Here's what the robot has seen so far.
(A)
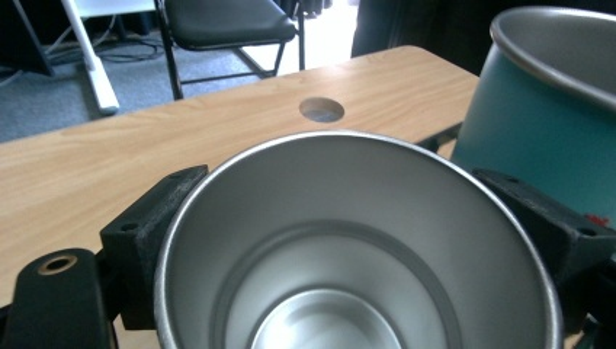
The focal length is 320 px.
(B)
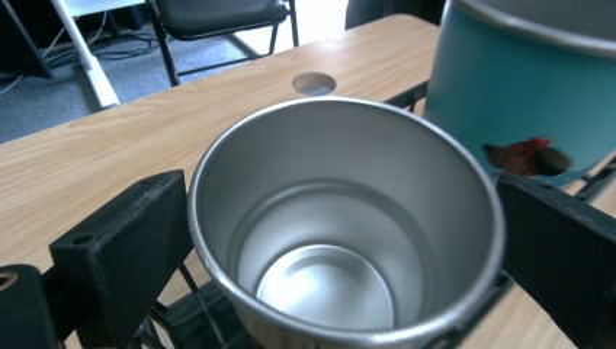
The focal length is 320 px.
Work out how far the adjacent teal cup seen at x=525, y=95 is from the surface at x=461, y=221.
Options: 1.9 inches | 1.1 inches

1.9 inches

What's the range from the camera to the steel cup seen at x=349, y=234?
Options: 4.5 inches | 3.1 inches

4.5 inches

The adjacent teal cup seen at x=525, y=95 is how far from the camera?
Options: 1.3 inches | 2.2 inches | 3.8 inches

3.8 inches

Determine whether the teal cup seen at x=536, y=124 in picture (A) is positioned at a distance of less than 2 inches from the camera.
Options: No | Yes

No

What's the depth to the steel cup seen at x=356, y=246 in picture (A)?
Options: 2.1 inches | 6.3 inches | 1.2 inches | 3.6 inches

3.6 inches

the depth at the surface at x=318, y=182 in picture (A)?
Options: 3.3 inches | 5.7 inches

3.3 inches

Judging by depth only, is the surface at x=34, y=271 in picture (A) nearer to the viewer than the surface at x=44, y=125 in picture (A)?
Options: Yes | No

Yes

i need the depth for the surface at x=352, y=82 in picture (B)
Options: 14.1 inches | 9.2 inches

14.1 inches

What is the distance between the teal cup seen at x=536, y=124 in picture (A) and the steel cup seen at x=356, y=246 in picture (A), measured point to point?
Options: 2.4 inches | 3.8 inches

2.4 inches

